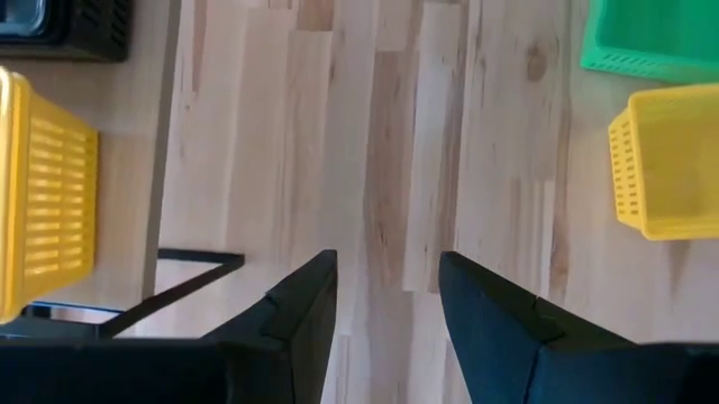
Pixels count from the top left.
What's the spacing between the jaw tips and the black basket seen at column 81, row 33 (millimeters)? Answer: 198 mm.
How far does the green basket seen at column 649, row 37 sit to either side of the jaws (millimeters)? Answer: 253 mm to the right.
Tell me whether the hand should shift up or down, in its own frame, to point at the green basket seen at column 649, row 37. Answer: Up.
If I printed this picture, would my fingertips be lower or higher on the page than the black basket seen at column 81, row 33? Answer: Lower.
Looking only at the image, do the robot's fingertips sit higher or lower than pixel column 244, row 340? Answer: Higher.
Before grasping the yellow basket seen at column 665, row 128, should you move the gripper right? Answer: Yes.
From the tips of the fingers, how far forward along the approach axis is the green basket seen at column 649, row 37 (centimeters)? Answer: 26.8 cm.
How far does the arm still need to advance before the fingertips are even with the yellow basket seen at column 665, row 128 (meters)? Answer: 0.232 m.
